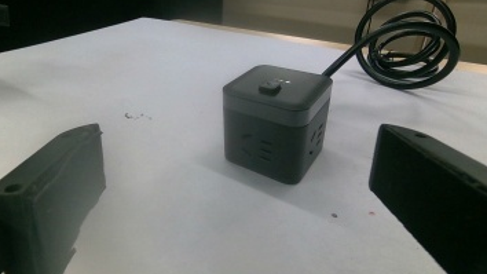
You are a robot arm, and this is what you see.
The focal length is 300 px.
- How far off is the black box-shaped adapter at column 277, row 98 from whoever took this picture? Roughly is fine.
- Maybe 18 centimetres.
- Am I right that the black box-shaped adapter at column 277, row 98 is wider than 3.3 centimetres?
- Yes.
